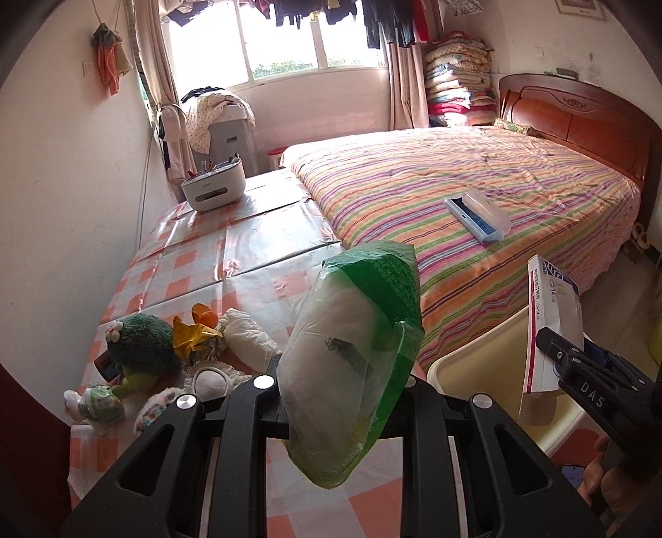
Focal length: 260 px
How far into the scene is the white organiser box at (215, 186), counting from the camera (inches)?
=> 27.2
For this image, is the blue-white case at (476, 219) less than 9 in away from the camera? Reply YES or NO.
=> NO
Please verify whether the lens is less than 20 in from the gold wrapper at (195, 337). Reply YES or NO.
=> YES
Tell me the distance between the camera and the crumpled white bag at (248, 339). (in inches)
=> 10.9
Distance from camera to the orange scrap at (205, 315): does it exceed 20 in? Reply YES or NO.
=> NO
